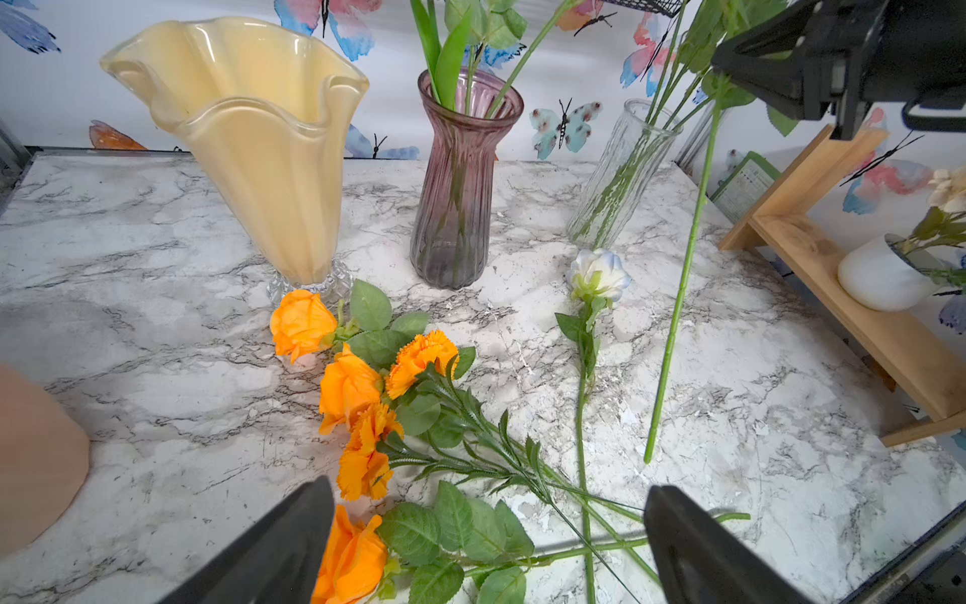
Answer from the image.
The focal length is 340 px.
- What is the two-direction offset between the gripper axis and the orange rose @ x=350, y=559? A rough figure will do. Say it as you would aloud.
- Left ninety-two millimetres and down one hundred fifty-four millimetres
- How far past the fingertips, in the pointing direction, is the orange rose @ x=350, y=559? A rough figure will do. Say it as you would aloud.
- Sixty-eight millimetres
